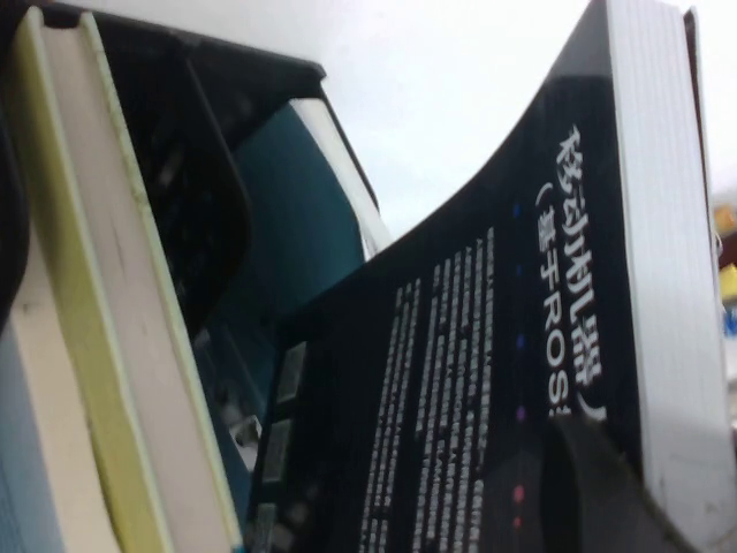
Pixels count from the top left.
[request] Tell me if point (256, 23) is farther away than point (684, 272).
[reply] Yes.
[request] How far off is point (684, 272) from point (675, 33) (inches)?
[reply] Roughly 2.0 in.
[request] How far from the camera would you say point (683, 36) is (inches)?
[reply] Roughly 5.4 in.
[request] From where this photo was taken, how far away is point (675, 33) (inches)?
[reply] Roughly 5.4 in.
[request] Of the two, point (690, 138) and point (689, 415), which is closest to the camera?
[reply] Point (689, 415).
